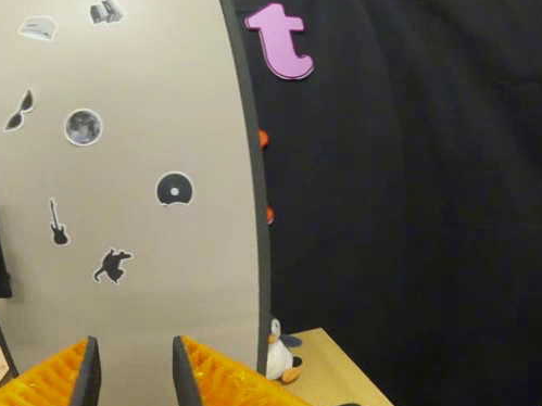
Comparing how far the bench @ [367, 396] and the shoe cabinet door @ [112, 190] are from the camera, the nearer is the shoe cabinet door.
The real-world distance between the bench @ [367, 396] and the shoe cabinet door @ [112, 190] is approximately 648 mm.
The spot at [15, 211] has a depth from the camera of 329 mm.
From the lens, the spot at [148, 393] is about 422 mm away.
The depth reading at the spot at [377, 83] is 1029 mm.
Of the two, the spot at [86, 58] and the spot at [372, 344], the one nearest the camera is the spot at [86, 58].
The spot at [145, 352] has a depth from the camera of 409 mm.
